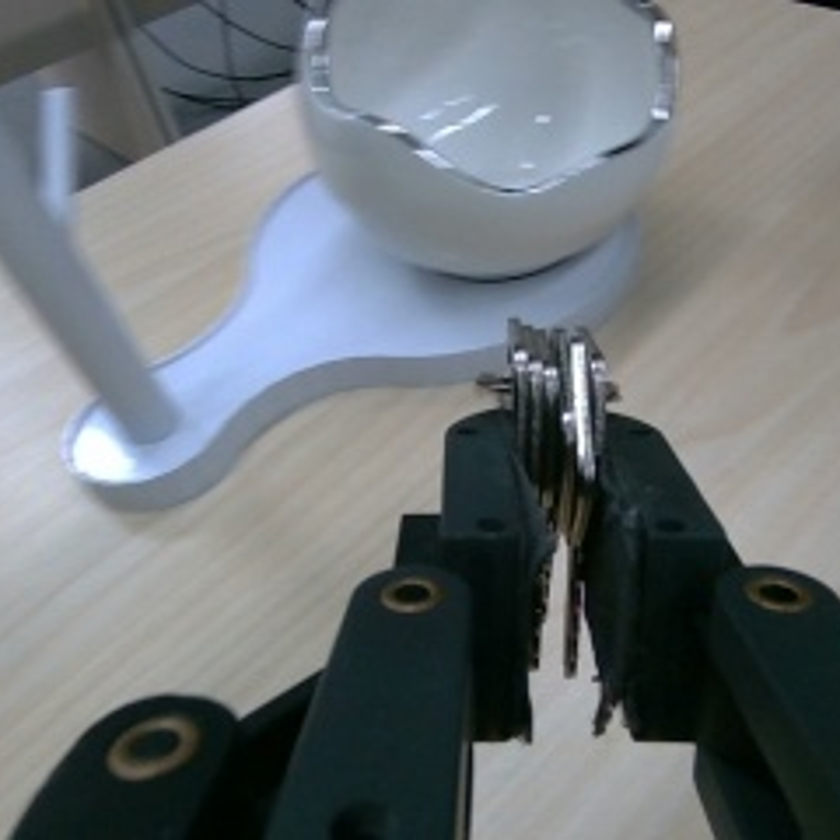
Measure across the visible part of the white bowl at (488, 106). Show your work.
Real span ≈ 11.7 cm
Edge pixels: (313, 138), (666, 138)
Apparent span = 666 - 313 = 353 px
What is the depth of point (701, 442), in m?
0.253
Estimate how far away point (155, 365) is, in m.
0.281
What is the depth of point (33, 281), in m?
0.211
